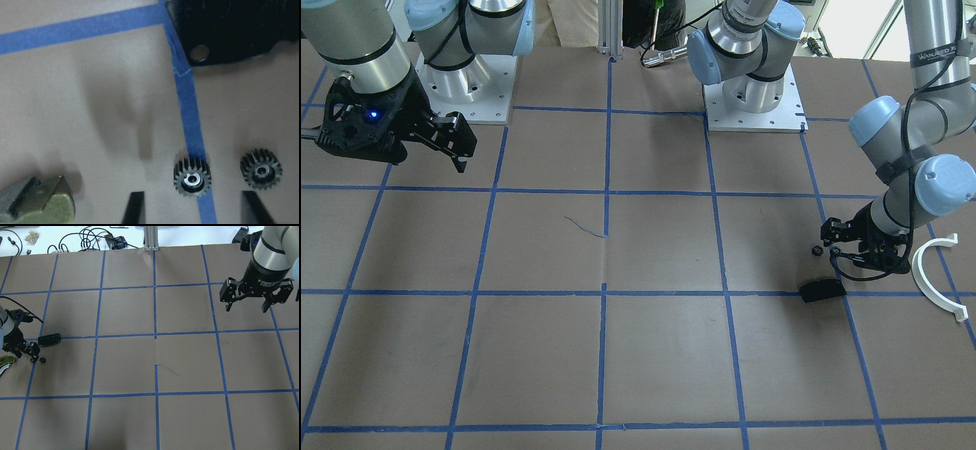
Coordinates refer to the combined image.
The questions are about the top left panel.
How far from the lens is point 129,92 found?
0.538 ft

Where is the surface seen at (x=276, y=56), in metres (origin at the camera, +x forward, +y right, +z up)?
(0.152, 0.066, 0.029)

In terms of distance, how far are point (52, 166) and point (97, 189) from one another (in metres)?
0.030

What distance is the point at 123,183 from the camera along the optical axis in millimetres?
187

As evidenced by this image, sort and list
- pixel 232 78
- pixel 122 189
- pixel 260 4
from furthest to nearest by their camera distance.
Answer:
pixel 122 189 → pixel 232 78 → pixel 260 4

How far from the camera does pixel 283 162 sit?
17.5cm

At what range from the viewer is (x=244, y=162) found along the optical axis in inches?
6.70

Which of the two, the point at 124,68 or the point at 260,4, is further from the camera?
the point at 124,68

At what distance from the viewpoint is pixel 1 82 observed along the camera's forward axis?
166mm

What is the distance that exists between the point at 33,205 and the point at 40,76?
2.67 inches

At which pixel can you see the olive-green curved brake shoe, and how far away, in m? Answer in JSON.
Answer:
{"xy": [18, 222], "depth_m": 0.175}

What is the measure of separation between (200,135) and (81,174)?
75 mm

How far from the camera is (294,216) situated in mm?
190

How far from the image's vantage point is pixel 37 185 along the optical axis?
0.183 meters

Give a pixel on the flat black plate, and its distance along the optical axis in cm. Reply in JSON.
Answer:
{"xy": [271, 4], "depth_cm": 13.3}

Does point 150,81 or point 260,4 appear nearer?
point 260,4

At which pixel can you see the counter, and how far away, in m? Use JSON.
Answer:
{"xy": [57, 111], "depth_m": 0.171}

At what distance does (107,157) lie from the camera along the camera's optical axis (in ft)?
0.592

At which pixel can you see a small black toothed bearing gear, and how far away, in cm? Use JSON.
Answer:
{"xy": [193, 176], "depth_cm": 17.6}

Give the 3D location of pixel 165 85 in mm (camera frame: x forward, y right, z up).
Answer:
(161, 9, 14)

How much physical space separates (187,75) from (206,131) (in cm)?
3.5
